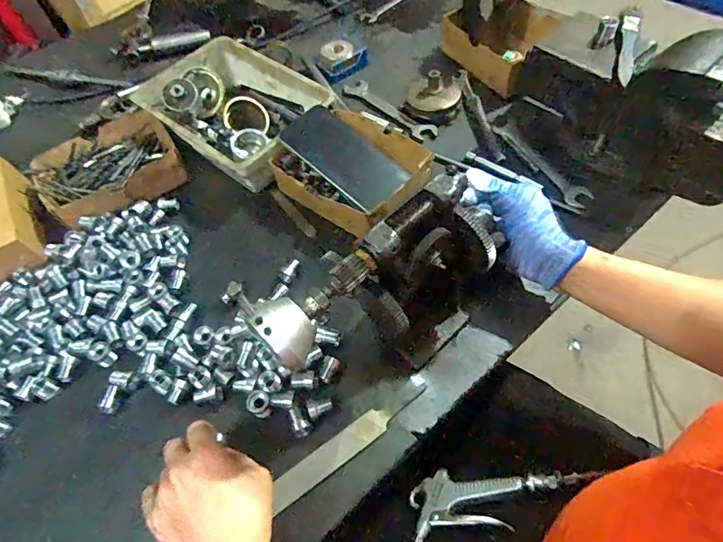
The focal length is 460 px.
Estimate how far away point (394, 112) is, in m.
0.664
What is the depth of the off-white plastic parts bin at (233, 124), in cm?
63.4
